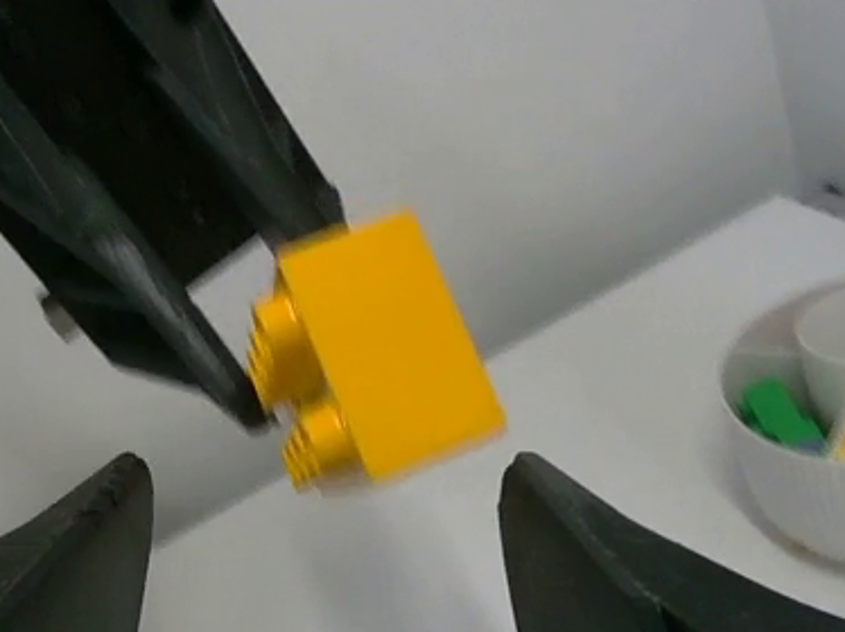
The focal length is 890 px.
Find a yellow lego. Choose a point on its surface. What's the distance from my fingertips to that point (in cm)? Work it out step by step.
Where the fingertips would meet: at (326, 477), depth ≈ 14.9 cm
Yellow lego: at (364, 348), depth ≈ 10.8 cm
Forward = object depth - fingertip depth = 10.8 - 14.9 = -4.1 cm
Right of the fingertips ≈ 0.5 cm
Down from the fingertips ≈ -2.2 cm
Straight-line distance = √(forward² + right² + down²) = √((-4.1)² + 0.5² + (-2.2)²) = 4.7 cm
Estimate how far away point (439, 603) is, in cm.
55.9
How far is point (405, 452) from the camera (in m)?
0.10
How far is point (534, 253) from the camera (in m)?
0.82
